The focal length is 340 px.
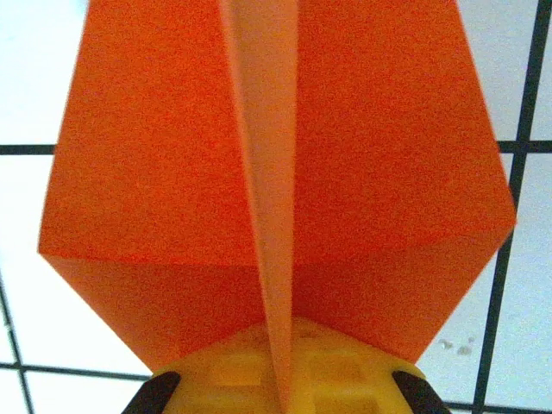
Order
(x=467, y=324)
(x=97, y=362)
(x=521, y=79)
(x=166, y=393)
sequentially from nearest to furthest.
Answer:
(x=166, y=393) → (x=521, y=79) → (x=467, y=324) → (x=97, y=362)

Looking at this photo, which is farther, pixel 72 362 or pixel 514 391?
pixel 72 362

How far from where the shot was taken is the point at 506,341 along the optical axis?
12.3cm

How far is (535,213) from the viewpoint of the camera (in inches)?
4.32

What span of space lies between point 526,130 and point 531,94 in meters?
0.011

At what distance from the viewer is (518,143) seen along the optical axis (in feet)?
0.345

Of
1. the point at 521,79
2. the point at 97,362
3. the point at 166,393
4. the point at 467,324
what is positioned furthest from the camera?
the point at 97,362

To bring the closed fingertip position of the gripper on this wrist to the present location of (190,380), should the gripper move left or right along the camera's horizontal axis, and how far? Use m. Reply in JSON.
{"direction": "left", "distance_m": 0.018}

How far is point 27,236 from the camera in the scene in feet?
0.453

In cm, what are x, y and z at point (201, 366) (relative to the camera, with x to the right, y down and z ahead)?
(-1.5, 3.1, 6.7)

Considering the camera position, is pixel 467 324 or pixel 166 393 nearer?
pixel 166 393

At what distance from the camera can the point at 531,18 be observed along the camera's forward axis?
96 millimetres

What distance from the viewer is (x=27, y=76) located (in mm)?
120

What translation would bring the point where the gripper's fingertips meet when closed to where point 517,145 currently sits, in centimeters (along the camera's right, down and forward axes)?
(7.3, -5.5, 1.2)

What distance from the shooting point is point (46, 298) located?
0.145m

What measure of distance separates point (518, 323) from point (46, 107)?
187 mm

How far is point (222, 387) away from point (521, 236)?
0.354ft

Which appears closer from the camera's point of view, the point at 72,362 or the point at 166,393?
the point at 166,393

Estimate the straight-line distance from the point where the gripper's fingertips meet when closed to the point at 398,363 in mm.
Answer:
35

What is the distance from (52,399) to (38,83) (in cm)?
14.3

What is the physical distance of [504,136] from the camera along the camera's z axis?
0.345ft

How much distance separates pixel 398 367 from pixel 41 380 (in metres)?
0.170

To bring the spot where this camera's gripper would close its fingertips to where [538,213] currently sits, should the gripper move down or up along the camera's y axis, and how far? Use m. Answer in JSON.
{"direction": "up", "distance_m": 0.033}

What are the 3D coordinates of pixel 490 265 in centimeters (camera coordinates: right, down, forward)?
(7.4, 1.9, 11.6)

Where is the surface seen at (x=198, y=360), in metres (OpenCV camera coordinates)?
(-0.016, 0.030, 0.069)

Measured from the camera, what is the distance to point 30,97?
0.401 ft

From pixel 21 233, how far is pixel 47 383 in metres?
0.074
